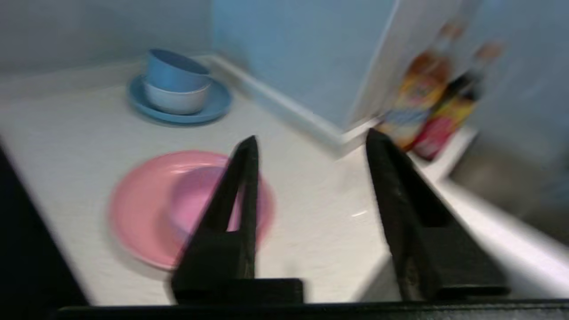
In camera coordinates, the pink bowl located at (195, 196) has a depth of forty centimetres.
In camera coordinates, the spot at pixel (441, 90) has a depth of fifty-nine centimetres.
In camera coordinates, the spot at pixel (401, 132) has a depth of sixty-four centimetres.
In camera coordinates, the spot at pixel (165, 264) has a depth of thirty-three centimetres.
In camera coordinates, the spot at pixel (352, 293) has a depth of thirty-six centimetres.
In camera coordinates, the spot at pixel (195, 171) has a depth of forty centimetres.
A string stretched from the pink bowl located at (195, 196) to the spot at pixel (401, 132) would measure forty-seven centimetres.
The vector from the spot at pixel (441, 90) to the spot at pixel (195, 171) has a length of fifty-one centimetres.
